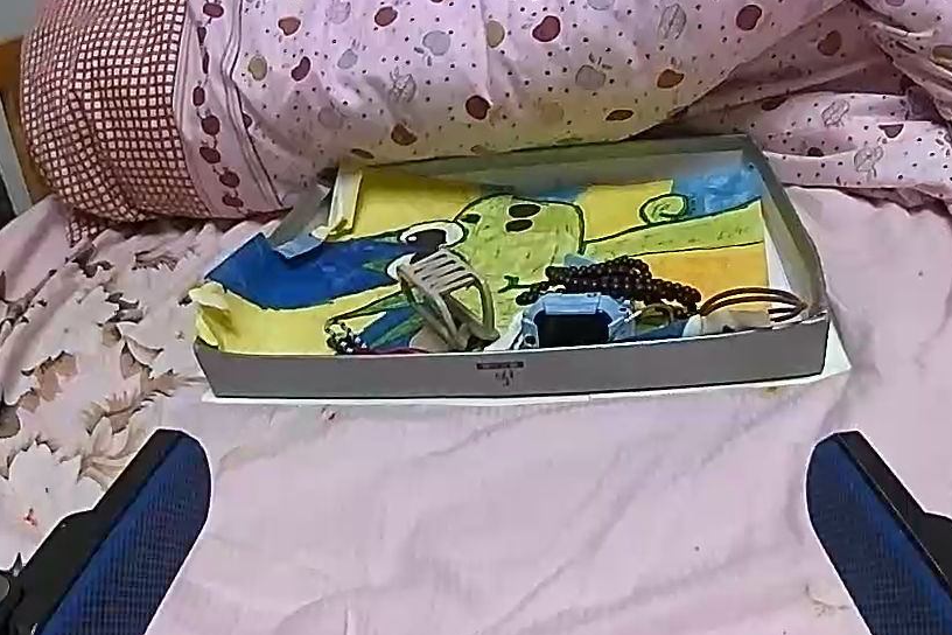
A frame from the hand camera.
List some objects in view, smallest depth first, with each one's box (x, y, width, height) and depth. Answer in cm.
gray shallow box: [196, 137, 636, 265], 31.8 cm
dark bead bracelet: [518, 257, 183, 61], 36.3 cm
colorful drawing: [192, 162, 576, 193], 46.2 cm

